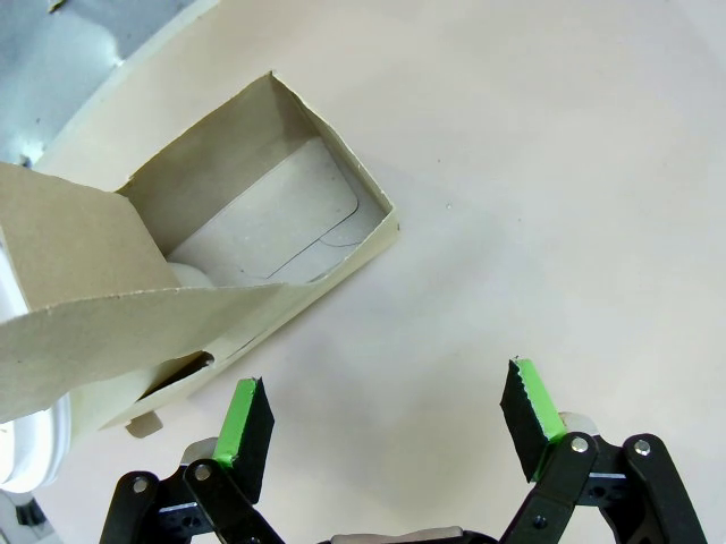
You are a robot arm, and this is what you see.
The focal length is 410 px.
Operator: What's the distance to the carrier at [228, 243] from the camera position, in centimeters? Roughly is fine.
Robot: 26
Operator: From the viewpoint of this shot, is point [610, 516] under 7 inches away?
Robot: yes
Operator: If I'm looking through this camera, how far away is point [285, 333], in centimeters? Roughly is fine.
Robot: 25
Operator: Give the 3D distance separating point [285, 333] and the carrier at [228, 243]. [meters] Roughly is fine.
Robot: 0.07
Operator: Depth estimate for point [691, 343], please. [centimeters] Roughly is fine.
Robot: 21
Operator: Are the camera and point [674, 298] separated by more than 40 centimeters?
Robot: no
